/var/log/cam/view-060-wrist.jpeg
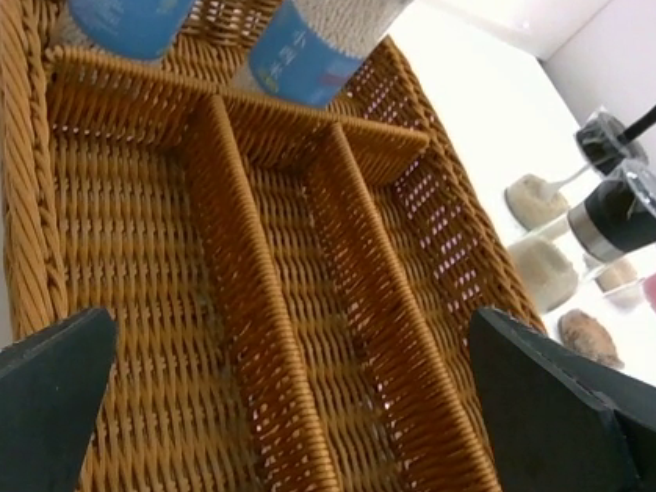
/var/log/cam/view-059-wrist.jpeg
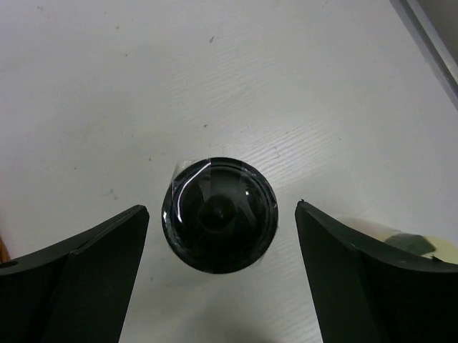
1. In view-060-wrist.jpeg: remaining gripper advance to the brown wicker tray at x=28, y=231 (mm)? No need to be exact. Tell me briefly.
Around 66 millimeters forward.
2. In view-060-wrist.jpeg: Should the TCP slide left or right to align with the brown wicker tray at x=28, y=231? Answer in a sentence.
It's left for the brown wicker tray at x=28, y=231.
